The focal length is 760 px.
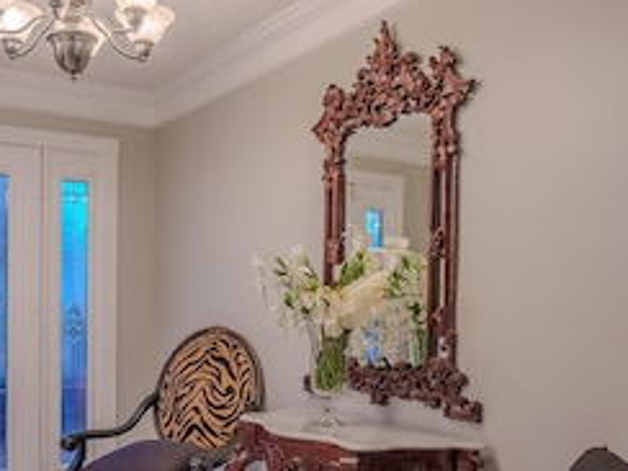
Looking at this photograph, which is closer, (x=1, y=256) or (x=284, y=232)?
(x=284, y=232)

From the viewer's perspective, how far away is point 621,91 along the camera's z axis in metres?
2.20

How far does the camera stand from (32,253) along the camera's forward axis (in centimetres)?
404

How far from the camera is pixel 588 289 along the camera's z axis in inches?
87.2

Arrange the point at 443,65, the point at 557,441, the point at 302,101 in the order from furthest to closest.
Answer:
the point at 302,101, the point at 443,65, the point at 557,441

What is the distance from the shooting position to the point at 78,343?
419 cm

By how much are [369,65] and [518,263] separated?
0.99 metres

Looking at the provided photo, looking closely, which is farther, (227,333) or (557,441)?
(227,333)

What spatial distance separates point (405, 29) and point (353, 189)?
0.59 meters

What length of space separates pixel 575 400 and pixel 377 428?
2.31ft

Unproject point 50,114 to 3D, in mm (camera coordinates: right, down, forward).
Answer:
(-1485, -672, 4142)

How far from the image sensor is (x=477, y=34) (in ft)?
8.56

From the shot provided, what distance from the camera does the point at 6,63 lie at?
3824 mm

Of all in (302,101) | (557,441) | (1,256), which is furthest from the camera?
(1,256)

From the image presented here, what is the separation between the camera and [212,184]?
155 inches

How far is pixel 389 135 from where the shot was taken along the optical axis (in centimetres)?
288

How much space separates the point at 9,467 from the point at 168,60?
235 cm

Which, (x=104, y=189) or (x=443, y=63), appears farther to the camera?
(x=104, y=189)

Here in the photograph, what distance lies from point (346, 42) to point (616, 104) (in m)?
1.21

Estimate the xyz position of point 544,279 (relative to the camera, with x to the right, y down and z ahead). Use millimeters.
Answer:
(651, 139, 2332)

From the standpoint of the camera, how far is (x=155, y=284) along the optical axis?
4.43 metres

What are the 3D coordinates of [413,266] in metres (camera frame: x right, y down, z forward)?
(0.32, 0.12, 2.69)

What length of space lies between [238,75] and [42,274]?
153 centimetres
